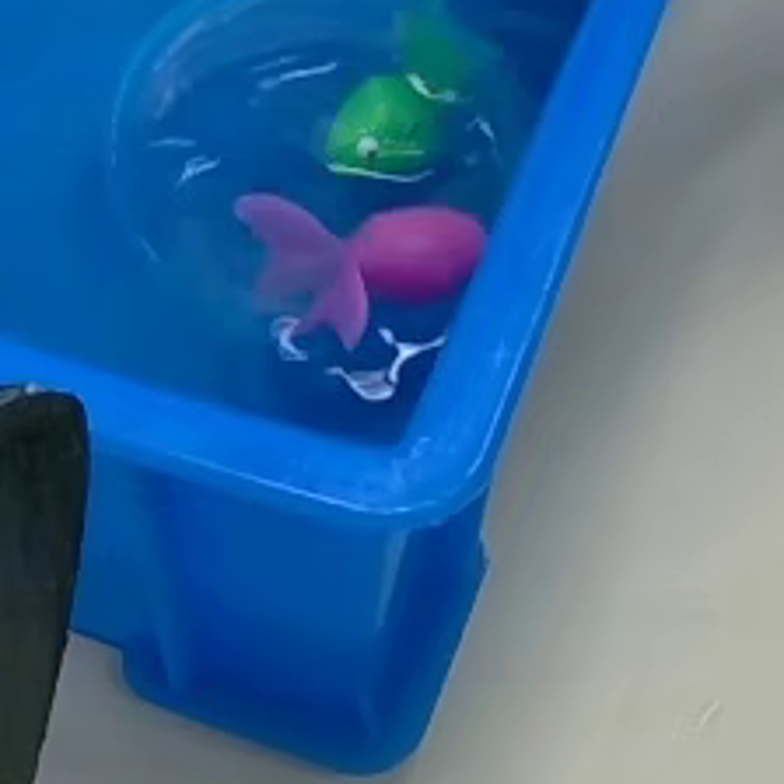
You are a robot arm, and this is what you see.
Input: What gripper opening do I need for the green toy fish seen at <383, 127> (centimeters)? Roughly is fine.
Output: 2
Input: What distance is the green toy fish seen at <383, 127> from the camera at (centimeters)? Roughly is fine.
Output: 26
